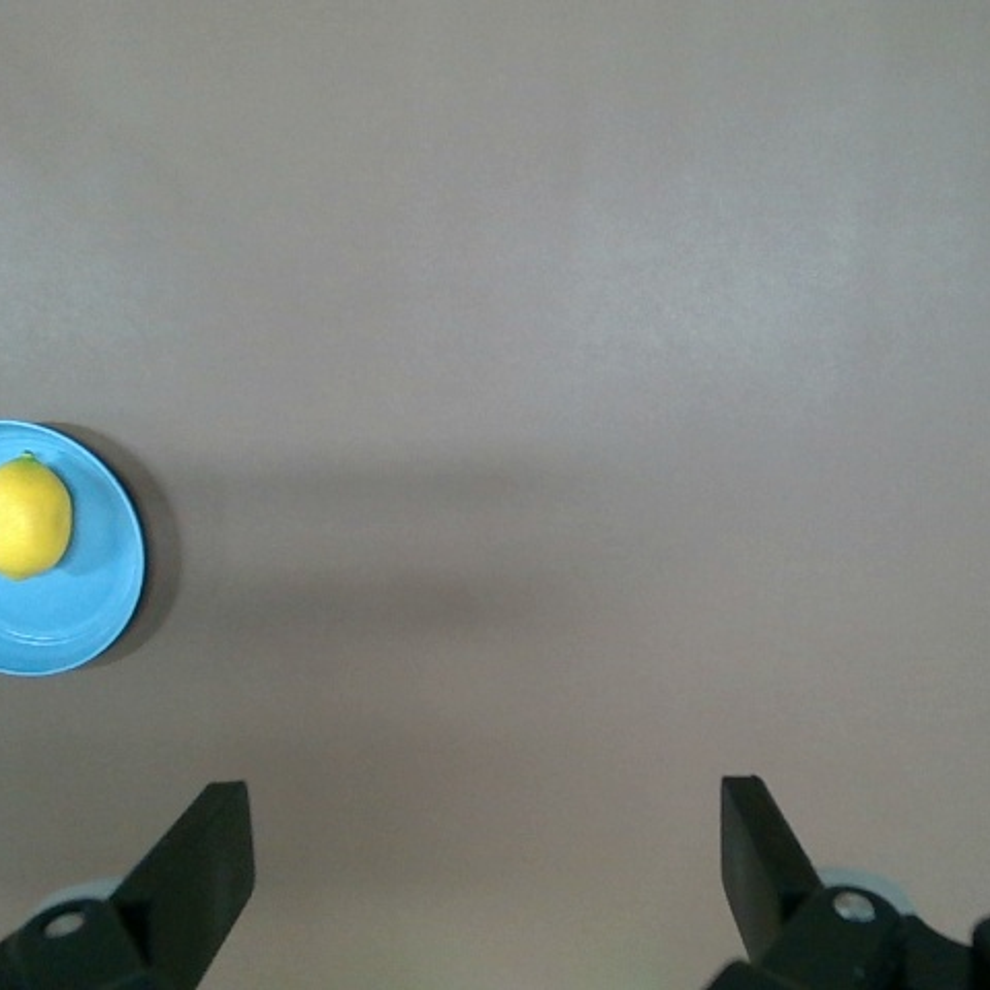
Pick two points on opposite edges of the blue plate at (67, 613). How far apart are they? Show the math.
Actual size ~ 19.7 cm
Edges: (15, 421), (15, 673)
Size in pixels = 673 - 421 = 252 px
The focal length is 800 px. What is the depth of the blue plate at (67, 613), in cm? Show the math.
Depth = focal length * actual size / size in pixels = 800 * 19.7 / 252 = 62.5 cm
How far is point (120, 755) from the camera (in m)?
0.653
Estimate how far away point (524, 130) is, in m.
0.559
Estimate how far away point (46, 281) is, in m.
0.591
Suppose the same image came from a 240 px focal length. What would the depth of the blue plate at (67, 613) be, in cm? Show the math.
Depth = focal length * actual size / size in pixels = 240 * 19.7 / 252 = 18.8 cm
